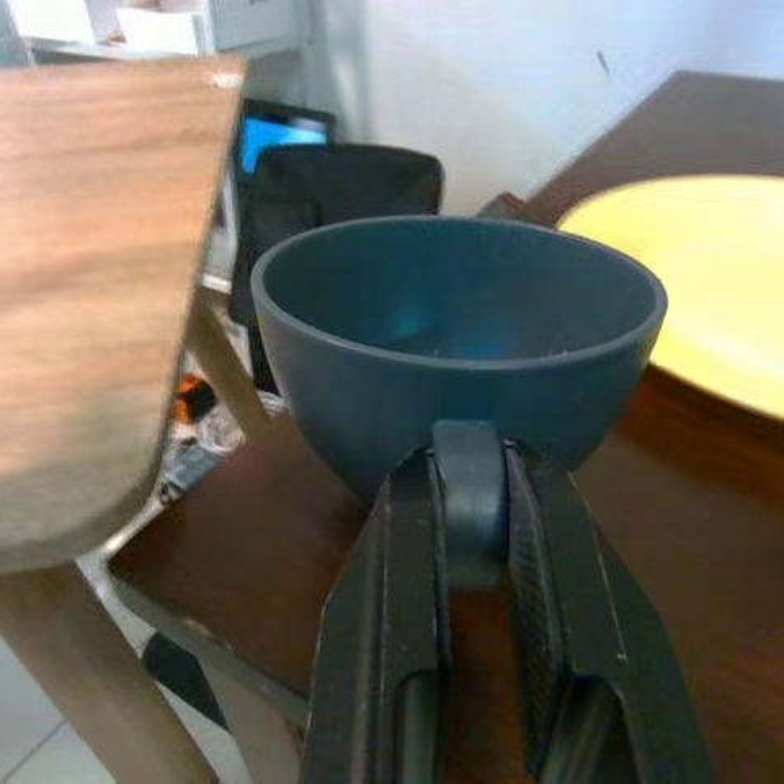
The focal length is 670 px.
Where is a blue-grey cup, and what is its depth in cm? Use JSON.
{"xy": [404, 325], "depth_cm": 20.9}
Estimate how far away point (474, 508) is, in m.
0.095
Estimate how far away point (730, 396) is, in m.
0.216
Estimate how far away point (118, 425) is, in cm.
19.8
